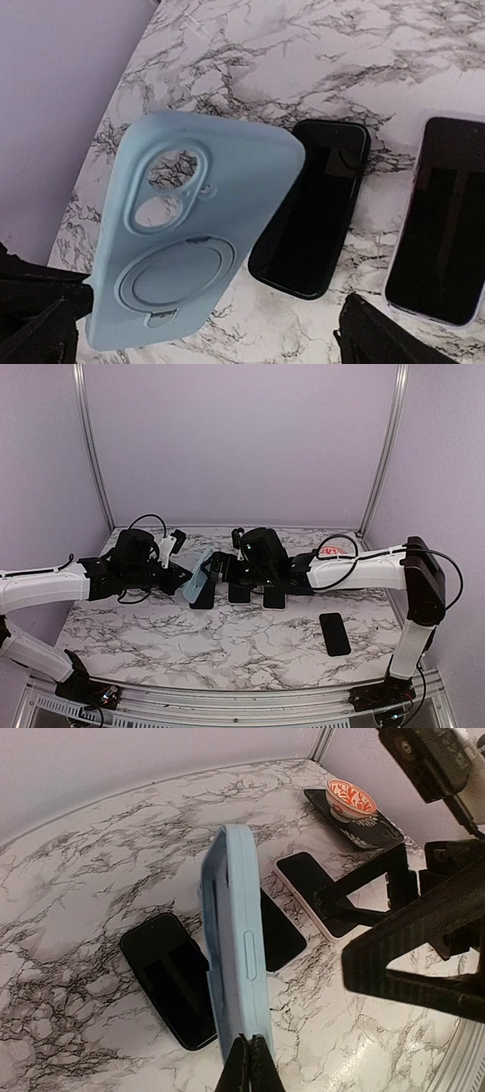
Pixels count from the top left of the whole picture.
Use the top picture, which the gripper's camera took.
The distance from the gripper fingertips to the black phone at [311, 206] is what? Tell me briefly.
Something like 17.4 centimeters.

Under 40 centimeters from my fingertips to the pale-edged phone at [447, 221]?
Yes

